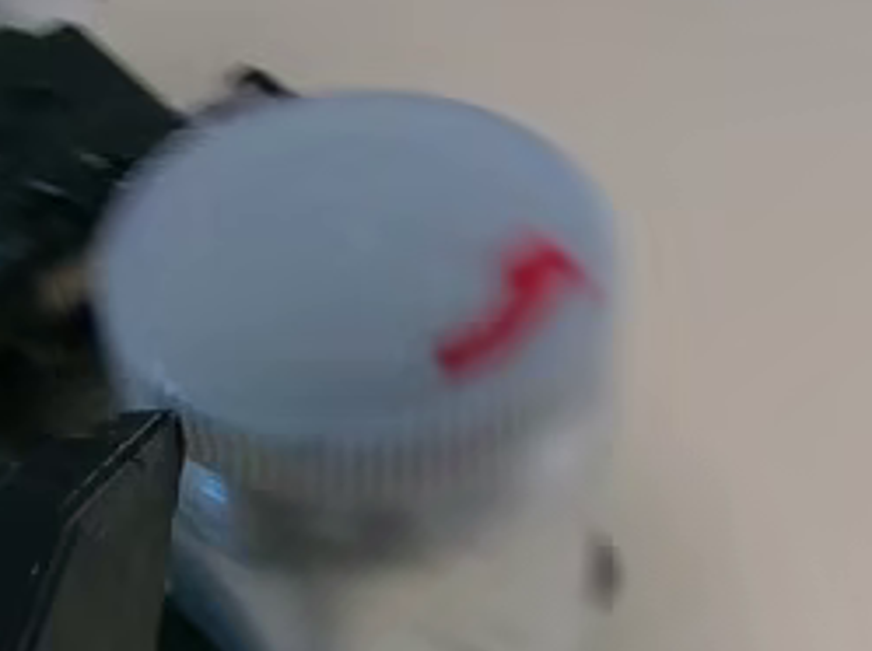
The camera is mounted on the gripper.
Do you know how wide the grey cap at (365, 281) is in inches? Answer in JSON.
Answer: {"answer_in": 1.9}
